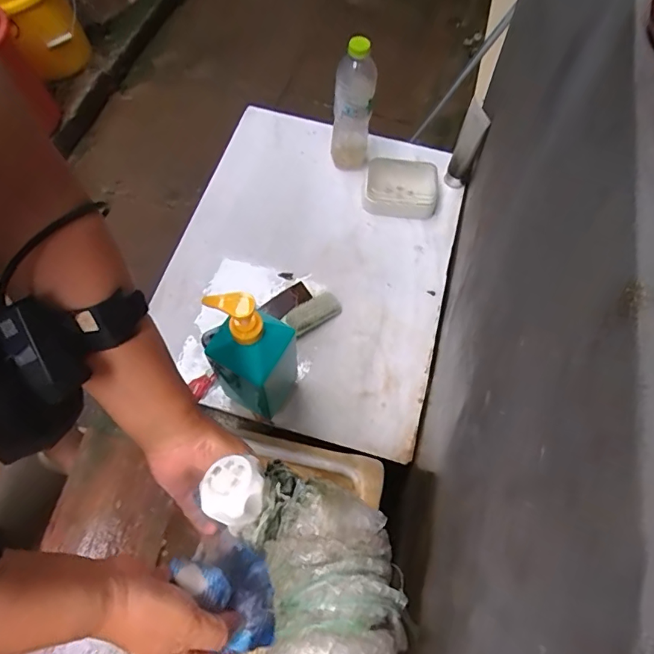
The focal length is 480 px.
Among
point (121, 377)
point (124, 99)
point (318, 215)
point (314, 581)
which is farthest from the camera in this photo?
point (124, 99)

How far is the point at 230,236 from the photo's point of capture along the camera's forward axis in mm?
849

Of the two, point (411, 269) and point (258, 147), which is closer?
point (411, 269)

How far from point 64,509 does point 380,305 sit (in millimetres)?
517

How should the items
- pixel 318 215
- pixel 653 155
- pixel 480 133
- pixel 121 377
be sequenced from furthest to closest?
pixel 318 215
pixel 480 133
pixel 121 377
pixel 653 155

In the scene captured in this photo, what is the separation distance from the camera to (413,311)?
77.8cm

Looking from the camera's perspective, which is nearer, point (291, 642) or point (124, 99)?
point (291, 642)

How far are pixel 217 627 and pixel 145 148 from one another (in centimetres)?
139.3

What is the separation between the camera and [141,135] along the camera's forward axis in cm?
145.3

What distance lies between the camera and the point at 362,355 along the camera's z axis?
29.38 inches

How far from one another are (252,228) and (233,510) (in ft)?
2.098

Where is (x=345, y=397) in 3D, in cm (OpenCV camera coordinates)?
(2.8, 10.4, 71.4)

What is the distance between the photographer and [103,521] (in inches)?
22.16

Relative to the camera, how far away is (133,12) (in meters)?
1.642

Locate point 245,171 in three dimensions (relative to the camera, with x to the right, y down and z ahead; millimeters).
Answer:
(-159, -302, 934)

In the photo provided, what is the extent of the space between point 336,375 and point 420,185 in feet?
1.233

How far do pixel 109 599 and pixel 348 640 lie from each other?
0.177 m

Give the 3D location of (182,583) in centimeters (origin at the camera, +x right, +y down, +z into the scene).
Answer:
(-11.4, 20.3, 38.1)

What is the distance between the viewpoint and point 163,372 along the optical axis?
401 mm

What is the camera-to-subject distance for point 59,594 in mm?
319

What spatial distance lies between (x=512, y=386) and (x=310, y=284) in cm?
53.1

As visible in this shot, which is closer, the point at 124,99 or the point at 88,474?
the point at 88,474

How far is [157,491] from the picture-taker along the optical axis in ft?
1.888
